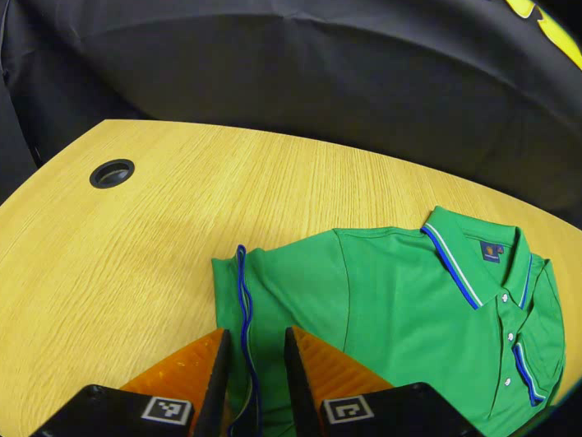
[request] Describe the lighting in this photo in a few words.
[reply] Bright and fairly even
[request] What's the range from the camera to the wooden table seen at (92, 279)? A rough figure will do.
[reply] The wooden table seen at (92, 279) is at a depth of 15 cm.
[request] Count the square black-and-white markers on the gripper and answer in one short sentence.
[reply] There are two square markers on the gripper.
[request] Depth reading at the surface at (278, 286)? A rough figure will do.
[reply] The surface at (278, 286) has a depth from the camera of 17 cm.
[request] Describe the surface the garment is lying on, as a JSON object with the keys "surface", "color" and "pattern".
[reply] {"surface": "tabletop", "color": "light yellowish brown", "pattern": "wood grain"}
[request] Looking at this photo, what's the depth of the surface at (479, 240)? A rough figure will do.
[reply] The surface at (479, 240) is at a depth of 23 cm.
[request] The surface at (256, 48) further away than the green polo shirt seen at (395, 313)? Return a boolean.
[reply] true
